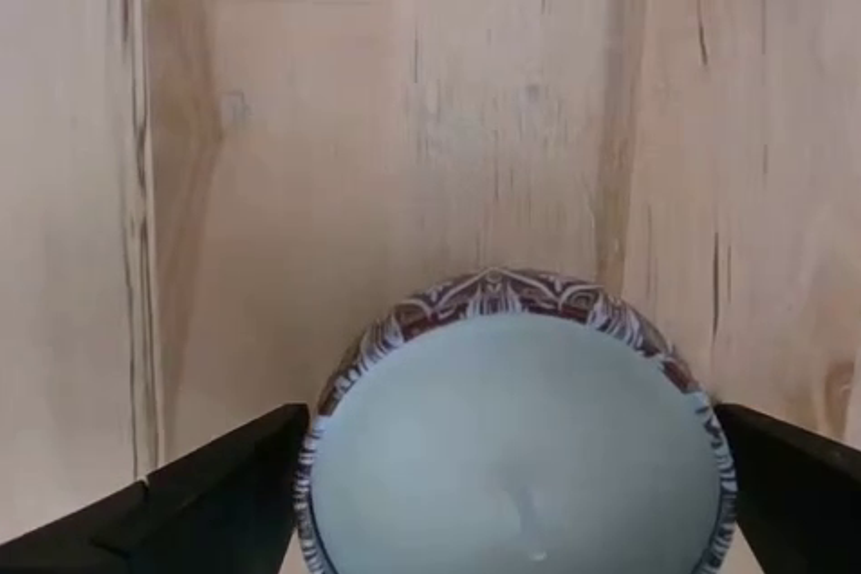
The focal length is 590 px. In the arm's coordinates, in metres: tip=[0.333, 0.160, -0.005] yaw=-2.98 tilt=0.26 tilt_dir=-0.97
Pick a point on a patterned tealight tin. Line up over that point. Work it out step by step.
Patterned tealight tin: pixel (511, 481)
Going straight down, the gripper lands at: (524, 426)
Offset right in the image ≈ -0.001 m
Offset up in the image ≈ -0.003 m
Image right, in the arm's axes = (cos(yaw), sin(yaw)) = (cos(-2.98), sin(-2.98)) = (-0.987, -0.161)
Image up, in the arm's axes = (-sin(yaw), cos(yaw)) = (0.161, -0.987)
Move = offset right × image right + offset up × image up = -0.001 × (-0.987, -0.161) + (-0.003) × (0.161, -0.987) = (0.001, 0.003) m
Target = tip + move = (0.333, 0.160) + (0.001, 0.003) = (0.334, 0.163) m
Distance to move = √(0.001² + 0.003²) = 0.003 m
Lined up before moving (within 0.02 m)? 0.003 < 0.02, so yes
